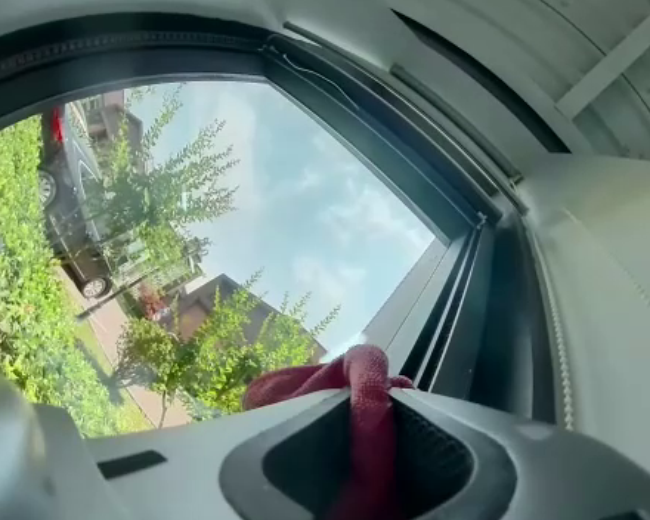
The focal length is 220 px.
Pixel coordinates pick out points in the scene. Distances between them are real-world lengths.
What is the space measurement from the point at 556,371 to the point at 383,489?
13.9 centimetres

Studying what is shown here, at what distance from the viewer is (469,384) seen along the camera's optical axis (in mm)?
109

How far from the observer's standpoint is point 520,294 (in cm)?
15.9

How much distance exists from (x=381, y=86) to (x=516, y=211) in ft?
1.201

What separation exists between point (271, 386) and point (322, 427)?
0.057 meters

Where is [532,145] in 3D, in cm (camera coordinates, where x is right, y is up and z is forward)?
(81.7, 51.1, 63.3)

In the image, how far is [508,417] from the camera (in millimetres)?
49

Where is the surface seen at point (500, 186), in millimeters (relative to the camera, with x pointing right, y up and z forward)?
(316, 147, 330)

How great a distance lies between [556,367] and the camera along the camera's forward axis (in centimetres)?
9.2

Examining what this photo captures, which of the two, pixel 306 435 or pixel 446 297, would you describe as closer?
pixel 306 435

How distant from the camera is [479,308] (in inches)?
6.44

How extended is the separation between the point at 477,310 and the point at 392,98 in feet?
1.408

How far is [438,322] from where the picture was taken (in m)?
0.176

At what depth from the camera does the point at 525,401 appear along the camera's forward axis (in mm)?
80

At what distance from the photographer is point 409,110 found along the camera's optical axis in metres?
0.375

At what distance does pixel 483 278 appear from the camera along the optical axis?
0.652 ft

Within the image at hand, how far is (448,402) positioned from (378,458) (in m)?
0.039

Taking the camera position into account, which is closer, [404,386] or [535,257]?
[404,386]

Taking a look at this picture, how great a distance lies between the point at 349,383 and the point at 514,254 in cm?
27.4

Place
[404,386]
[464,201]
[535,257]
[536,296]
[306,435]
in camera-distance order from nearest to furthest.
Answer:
[306,435] < [404,386] < [536,296] < [535,257] < [464,201]

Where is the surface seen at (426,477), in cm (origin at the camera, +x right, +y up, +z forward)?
(3.5, -8.4, 5.7)

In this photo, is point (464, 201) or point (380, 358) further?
point (464, 201)

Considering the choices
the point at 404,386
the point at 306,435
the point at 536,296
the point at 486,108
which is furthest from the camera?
the point at 486,108
